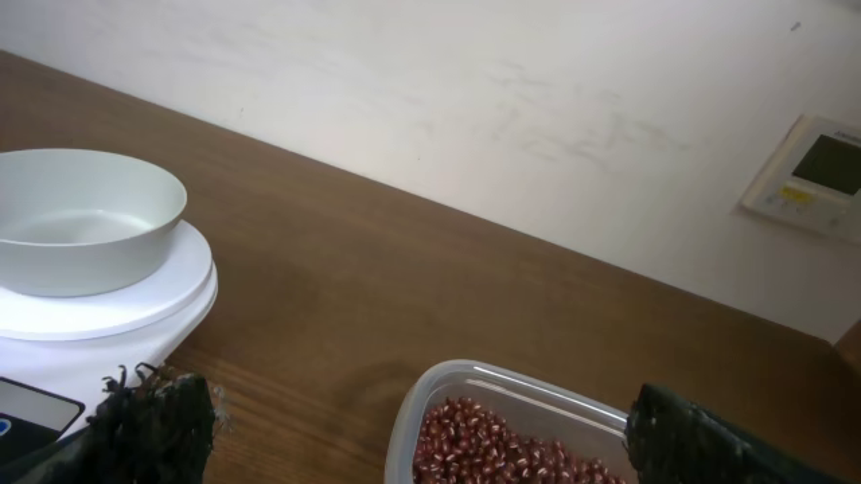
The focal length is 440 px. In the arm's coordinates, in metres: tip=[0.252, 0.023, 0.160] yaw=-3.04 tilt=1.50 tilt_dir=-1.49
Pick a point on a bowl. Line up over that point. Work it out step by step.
Bowl: pixel (90, 202)
Where the gripper would land: below the picture
Gap right in the picture ≈ -0.221 m
Gap up in the picture ≈ 0.221 m
Picture right, in the arm's axes = (cos(yaw), sin(yaw)) = (cos(-3.04), sin(-3.04)) = (-0.995, -0.101)
Picture up, in the arm's axes = (-sin(yaw), cos(yaw)) = (0.101, -0.995)
Move = gap right * picture right + gap up * picture up = -0.221 * (-0.995, -0.101) + 0.221 * (0.101, -0.995) = (0.242, -0.198) m
Target = tip + move = (0.252, 0.023) + (0.242, -0.198) = (0.494, -0.175) m
Length of the move = sqrt(0.242^2 + (-0.198)^2) = 0.313 m
Lined up already (within 0.02 m)? 0.313 >= 0.02, so no
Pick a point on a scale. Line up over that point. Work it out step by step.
Scale: pixel (70, 336)
Where the gripper would land: below the picture
Gap right in the picture ≈ -0.166 m
Gap up in the picture ≈ 0.117 m
Picture right, in the arm's axes = (cos(yaw), sin(yaw)) = (cos(-3.04), sin(-3.04)) = (-0.995, -0.101)
Picture up, in the arm's axes = (-sin(yaw), cos(yaw)) = (0.101, -0.995)
Move = gap right * picture right + gap up * picture up = -0.166 * (-0.995, -0.101) + 0.117 * (0.101, -0.995) = (0.177, -0.100) m
Target = tip + move = (0.252, 0.023) + (0.177, -0.100) = (0.429, -0.077) m
Length of the move = sqrt(0.177^2 + (-0.100)^2) = 0.203 m
Lined up already (within 0.02 m)? 0.203 >= 0.02, so no
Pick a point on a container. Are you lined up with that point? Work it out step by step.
Container: pixel (545, 410)
Where the gripper would land: below the picture
Gap right in the picture ≈ 0.105 m
Gap up in the picture ≈ 0.112 m
Picture right, in the arm's axes = (cos(yaw), sin(yaw)) = (cos(-3.04), sin(-3.04)) = (-0.995, -0.101)
Picture up, in the arm's axes = (-sin(yaw), cos(yaw)) = (0.101, -0.995)
Move = gap right * picture right + gap up * picture up = 0.105 * (-0.995, -0.101) + 0.112 * (0.101, -0.995) = (-0.093, -0.122) m
Target = tip + move = (0.252, 0.023) + (-0.093, -0.122) = (0.159, -0.099) m
Length of the move = sqrt((-0.093)^2 + (-0.122)^2) = 0.153 m
Lined up (within 0.02 m)? 0.153 >= 0.02, so no
